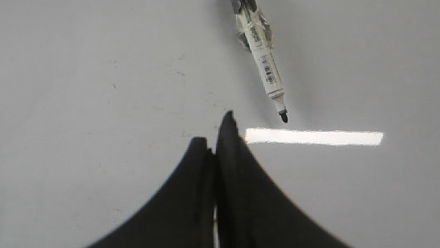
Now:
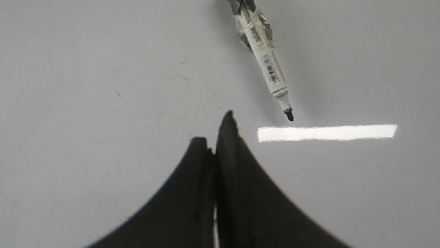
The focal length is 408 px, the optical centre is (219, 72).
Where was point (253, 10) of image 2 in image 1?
[254, 10]
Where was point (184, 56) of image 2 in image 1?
[182, 52]
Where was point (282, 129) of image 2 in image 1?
[276, 131]
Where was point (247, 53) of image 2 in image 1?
[246, 52]
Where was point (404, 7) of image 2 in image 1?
[403, 16]
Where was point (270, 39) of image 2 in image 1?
[269, 40]
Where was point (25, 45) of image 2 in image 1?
[22, 31]
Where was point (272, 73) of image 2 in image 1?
[269, 74]
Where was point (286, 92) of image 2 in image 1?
[282, 93]
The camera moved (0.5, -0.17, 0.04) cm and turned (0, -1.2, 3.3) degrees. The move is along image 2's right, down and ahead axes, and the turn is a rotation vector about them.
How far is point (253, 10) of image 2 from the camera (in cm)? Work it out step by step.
Same point in image 1: (254, 10)
Lens distortion: small
Without the rotation = (254, 10) rotated by (0, 1.2, -3.3) degrees = (259, 8)
Parallax in x = 259 - 253 = 6 px, too small to triangulate
Depth by eye ≈ 33.7 cm
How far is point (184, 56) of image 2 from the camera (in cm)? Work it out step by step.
Same point in image 1: (182, 52)
Lens distortion: small
Without the rotation = (182, 52) rotated by (0, 1.2, -3.3) degrees = (190, 54)
Parallax in x = 190 - 184 = 6 px, too small to triangulate
Depth by eye ≈ 35.6 cm
